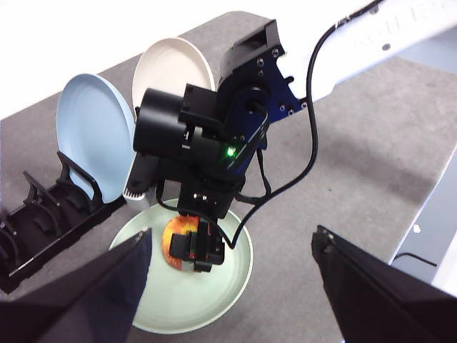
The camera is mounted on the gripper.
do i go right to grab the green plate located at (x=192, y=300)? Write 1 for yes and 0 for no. 0
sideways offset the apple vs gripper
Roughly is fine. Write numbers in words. left eighty-nine millimetres
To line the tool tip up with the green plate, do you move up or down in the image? down
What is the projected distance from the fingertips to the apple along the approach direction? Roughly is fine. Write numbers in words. two hundred seventy-two millimetres
